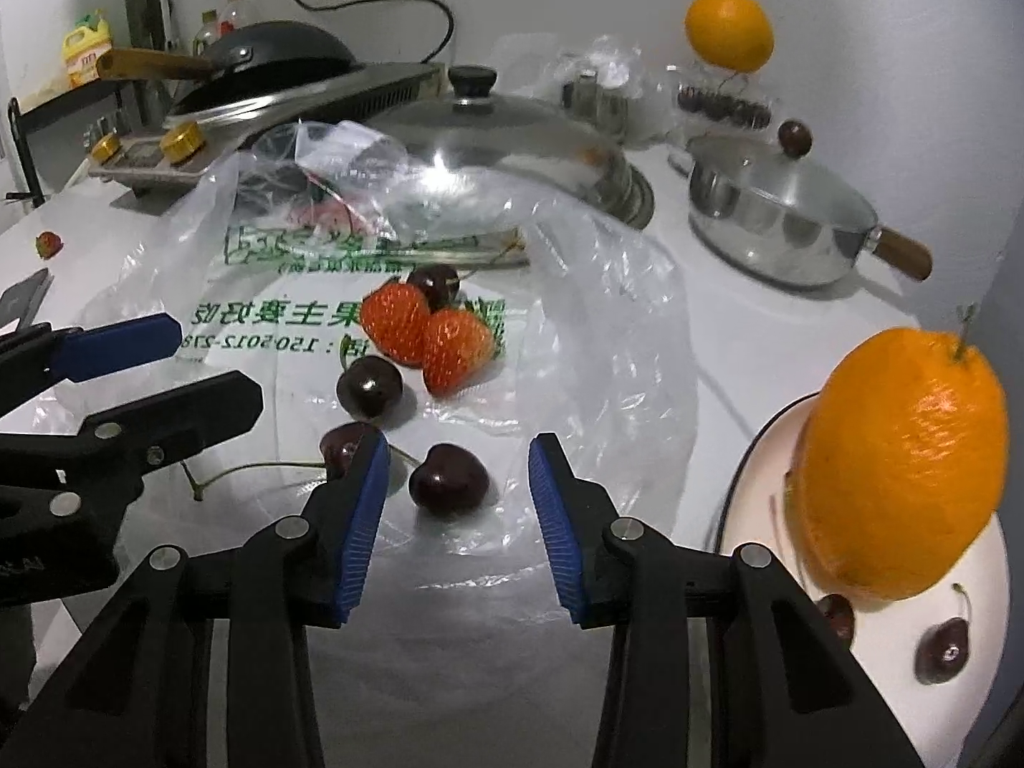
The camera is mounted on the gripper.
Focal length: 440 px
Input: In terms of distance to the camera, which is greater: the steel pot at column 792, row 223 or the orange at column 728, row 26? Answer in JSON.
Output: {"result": "orange"}
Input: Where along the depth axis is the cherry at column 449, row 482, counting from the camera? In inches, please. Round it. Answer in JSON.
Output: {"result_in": 5}
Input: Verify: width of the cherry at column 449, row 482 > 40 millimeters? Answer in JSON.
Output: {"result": false}
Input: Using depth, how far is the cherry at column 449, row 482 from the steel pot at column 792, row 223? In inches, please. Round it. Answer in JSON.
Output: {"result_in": 10}
